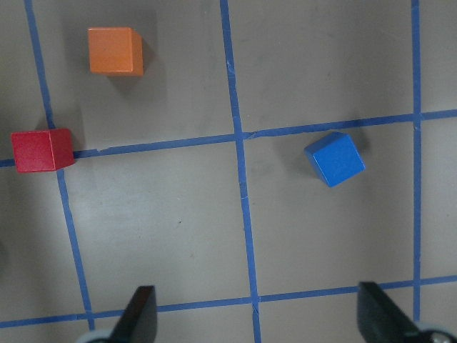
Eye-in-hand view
1. For a student exercise: find the displacement, in the gripper frame, from the fingertips to the red block.
You'd move 23.2 centimeters left, 5.6 centimeters up and 24.2 centimeters forward.
